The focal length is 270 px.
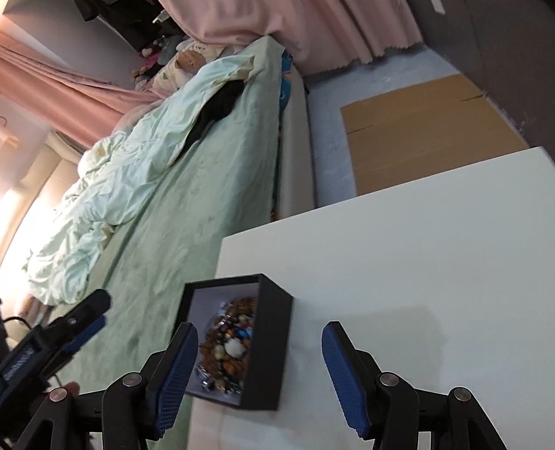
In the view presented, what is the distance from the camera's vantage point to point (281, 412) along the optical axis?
193 millimetres

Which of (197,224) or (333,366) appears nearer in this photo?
(333,366)

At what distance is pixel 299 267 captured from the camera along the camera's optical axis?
277 mm

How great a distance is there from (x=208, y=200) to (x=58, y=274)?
2.665 ft

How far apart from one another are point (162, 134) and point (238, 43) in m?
0.873

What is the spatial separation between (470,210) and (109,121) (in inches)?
87.91

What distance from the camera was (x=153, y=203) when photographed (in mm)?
623

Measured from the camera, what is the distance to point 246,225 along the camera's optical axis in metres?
0.449

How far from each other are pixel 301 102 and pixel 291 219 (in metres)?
0.984

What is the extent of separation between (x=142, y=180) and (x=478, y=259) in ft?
2.491

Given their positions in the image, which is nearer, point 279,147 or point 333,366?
point 333,366

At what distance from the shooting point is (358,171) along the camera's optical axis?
3.030 feet

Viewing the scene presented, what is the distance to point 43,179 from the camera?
157.4 cm

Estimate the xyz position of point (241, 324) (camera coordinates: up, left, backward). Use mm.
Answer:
(-92, 33, -235)

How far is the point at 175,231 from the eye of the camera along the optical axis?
1.573 ft

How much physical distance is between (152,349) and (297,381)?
0.244 metres

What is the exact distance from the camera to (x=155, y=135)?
3.224 ft

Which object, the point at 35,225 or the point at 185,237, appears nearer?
the point at 185,237

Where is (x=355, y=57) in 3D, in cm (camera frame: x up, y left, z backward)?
(99.5, -46.9, -129.6)

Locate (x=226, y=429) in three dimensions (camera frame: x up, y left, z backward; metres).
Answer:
(-0.202, 0.048, -0.204)

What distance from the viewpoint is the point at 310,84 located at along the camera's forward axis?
1.497 metres

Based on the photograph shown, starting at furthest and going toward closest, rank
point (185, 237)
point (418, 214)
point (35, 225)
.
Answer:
point (35, 225) → point (185, 237) → point (418, 214)

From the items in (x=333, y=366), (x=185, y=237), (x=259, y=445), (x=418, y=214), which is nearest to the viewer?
(x=333, y=366)
